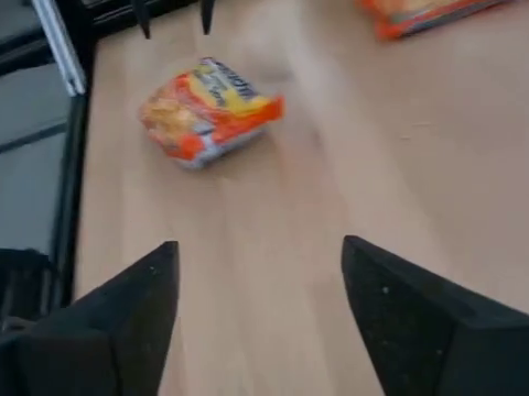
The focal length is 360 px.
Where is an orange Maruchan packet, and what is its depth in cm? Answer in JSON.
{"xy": [204, 114], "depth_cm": 30.8}
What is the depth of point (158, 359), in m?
0.083
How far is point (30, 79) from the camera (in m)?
0.489
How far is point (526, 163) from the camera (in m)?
0.250
